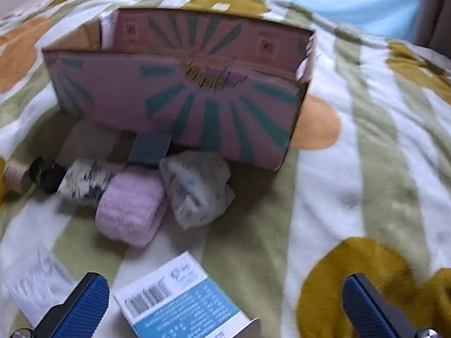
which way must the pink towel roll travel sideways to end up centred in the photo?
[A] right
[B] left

[A] right

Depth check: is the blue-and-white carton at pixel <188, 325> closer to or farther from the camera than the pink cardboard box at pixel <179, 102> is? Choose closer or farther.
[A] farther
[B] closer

[B] closer

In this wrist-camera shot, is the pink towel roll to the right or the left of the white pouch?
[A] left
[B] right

[A] left

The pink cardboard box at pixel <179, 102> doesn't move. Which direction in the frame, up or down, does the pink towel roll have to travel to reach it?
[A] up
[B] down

[A] up

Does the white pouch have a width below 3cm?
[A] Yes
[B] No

[B] No

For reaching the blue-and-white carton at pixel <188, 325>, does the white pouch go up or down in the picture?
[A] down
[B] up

[A] down

